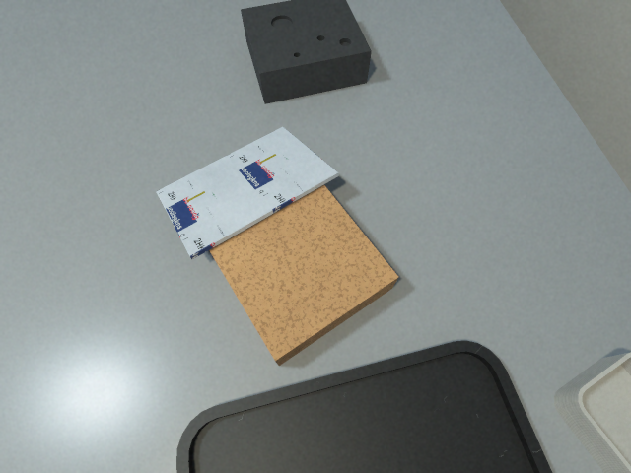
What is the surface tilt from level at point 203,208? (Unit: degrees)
18

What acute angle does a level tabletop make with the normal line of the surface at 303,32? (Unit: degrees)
90

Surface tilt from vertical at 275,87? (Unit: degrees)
0

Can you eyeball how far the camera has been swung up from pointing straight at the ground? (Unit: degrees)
26

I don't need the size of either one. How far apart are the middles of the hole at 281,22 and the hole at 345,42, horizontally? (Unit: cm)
7

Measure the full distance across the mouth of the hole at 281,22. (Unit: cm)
2

